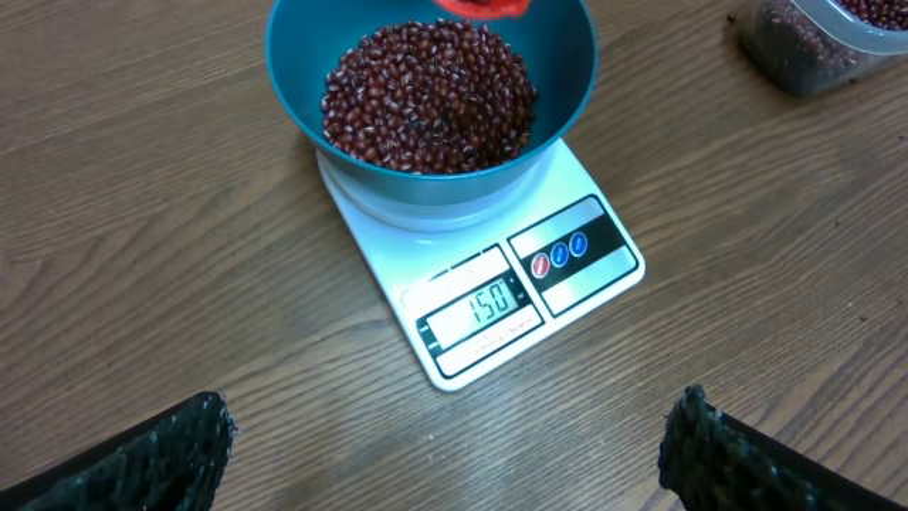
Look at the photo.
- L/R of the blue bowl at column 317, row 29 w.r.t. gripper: left
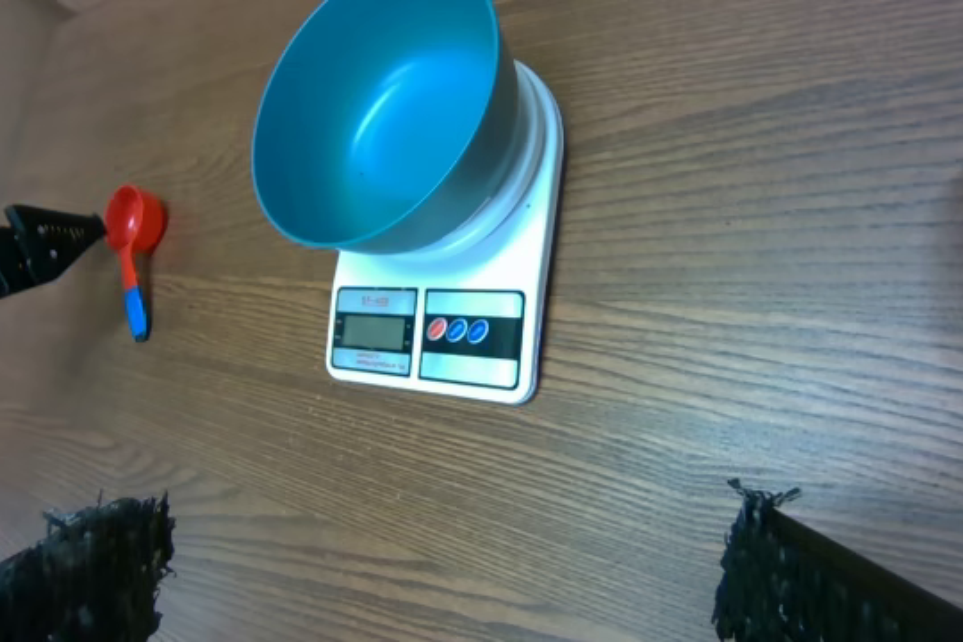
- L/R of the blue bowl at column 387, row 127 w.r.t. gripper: left
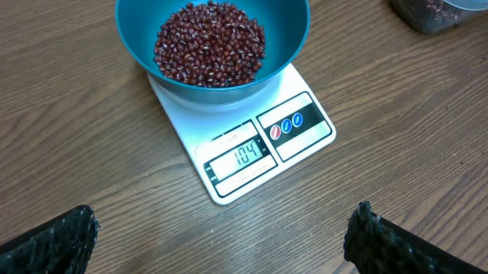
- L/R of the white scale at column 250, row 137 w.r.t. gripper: right
